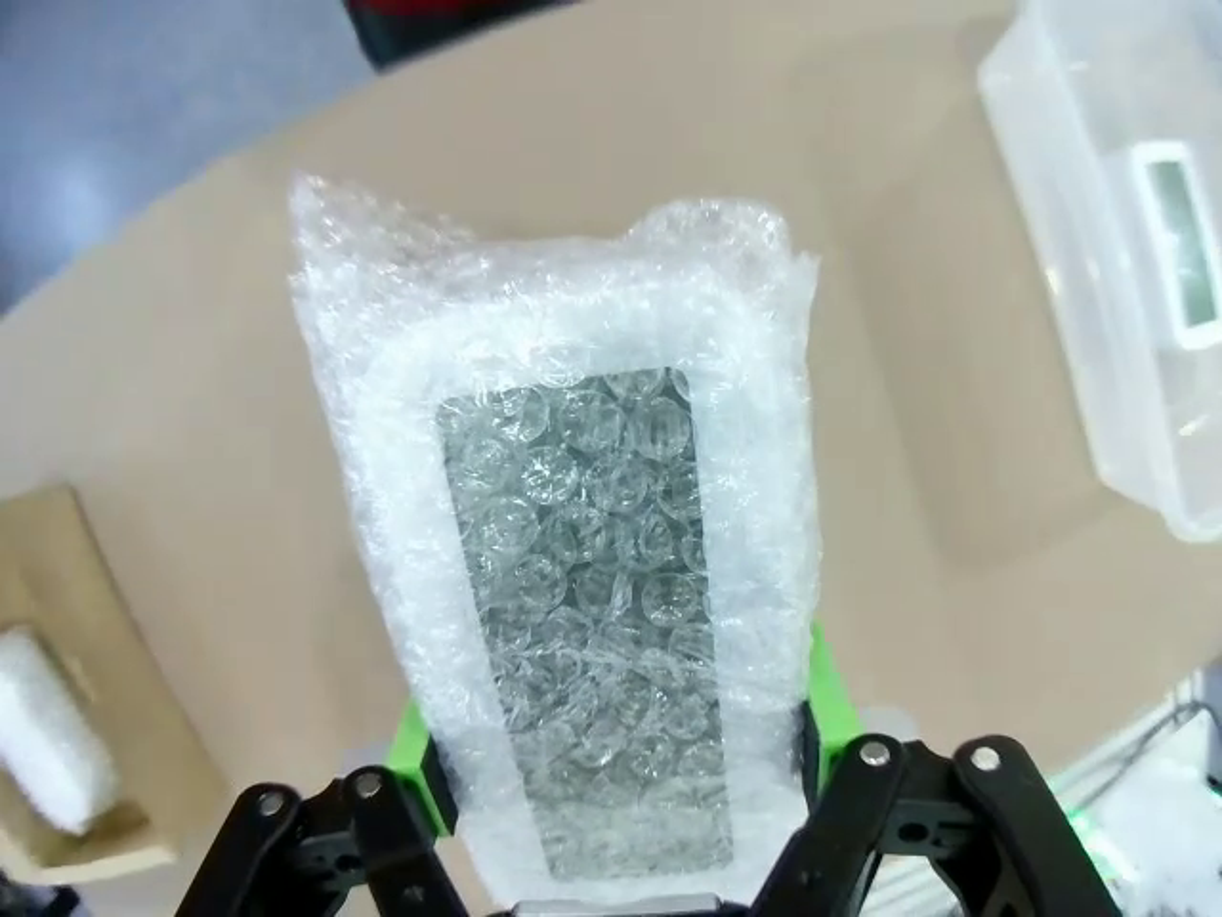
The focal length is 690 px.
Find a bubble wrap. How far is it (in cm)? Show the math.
Position in the image: (573, 595)
Opposite edges: (358, 542), (819, 535)
Size in pixels = √((819 − 358)² + (542 − 535)²) = 461 px
Actual size ≈ 7.5 cm
Distance from the camera = focal length × actual size / size in pixels = 690 × 7.5 / 461 = 11.2 cm
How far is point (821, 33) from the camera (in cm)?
34.5
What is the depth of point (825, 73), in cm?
34.9
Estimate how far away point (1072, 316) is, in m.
0.343
